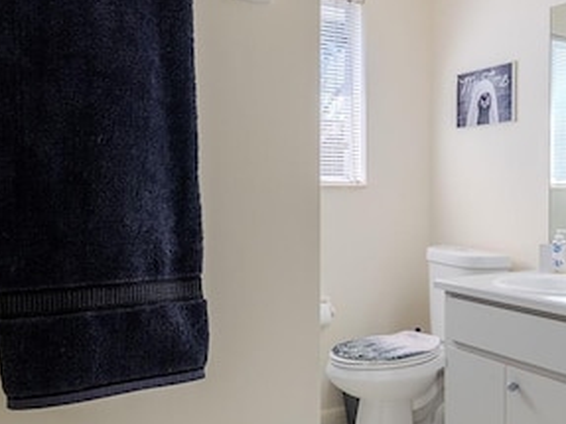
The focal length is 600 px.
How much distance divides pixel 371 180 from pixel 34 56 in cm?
236

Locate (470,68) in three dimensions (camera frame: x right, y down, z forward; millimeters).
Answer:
(936, -717, 2811)

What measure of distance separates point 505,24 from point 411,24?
576mm

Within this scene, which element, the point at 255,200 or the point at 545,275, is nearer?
the point at 255,200

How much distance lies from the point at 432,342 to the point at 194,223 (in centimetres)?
202

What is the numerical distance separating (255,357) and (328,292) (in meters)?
1.95

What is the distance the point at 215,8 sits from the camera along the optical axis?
2.95ft

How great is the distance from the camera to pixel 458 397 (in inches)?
86.4

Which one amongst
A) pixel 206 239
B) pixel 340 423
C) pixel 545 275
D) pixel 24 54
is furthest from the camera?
pixel 340 423

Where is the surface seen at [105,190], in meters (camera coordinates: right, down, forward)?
(-0.20, -0.03, 0.74)

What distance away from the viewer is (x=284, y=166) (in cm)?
96

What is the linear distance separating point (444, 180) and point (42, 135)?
8.39ft

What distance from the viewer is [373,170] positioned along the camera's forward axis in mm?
2955

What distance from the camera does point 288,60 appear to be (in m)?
0.95

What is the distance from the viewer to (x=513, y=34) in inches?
100

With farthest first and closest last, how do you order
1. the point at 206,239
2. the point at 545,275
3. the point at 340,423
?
1. the point at 340,423
2. the point at 545,275
3. the point at 206,239

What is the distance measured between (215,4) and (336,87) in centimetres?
204

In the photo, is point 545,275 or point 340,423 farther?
point 340,423

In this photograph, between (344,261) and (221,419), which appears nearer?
(221,419)

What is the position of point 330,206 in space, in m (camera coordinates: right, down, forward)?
(0.24, -0.03, 2.88)

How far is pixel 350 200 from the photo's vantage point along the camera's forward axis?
9.55 feet

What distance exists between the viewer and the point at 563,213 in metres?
2.35

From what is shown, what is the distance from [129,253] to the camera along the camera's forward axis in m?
0.75
